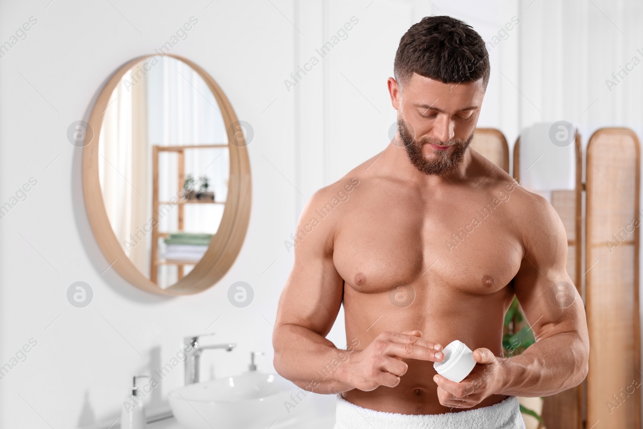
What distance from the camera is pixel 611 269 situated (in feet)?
7.95

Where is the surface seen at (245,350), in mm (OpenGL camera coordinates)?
(-285, -511, -2125)

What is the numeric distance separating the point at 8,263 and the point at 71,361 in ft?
1.12

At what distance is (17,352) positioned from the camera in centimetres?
150

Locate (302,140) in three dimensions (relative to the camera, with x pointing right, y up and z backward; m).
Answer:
(-0.08, 0.30, -2.28)

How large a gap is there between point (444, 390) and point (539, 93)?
2389 mm

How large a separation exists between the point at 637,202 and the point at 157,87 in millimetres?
1990

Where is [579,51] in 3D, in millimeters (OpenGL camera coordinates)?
(1181, 746, -2586)

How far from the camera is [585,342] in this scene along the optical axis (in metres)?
1.14

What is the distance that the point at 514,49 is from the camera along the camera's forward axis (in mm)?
3258

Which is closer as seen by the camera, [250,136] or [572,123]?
[250,136]

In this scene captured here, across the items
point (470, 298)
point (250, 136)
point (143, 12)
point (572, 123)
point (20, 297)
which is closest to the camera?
point (470, 298)

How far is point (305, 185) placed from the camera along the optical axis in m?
2.30

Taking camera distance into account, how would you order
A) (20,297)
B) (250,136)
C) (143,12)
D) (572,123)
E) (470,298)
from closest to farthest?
1. (470,298)
2. (20,297)
3. (143,12)
4. (250,136)
5. (572,123)

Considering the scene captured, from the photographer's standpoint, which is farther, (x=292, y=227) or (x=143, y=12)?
(x=292, y=227)

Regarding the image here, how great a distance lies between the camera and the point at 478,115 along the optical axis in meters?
1.12

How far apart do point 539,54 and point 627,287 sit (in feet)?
3.96

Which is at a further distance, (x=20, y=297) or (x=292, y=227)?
(x=292, y=227)

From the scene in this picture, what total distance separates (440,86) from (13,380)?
1.31m

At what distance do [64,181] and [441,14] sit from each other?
6.71ft

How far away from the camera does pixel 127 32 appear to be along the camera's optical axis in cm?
174

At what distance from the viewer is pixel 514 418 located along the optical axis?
1.14 meters

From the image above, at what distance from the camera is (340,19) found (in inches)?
93.4
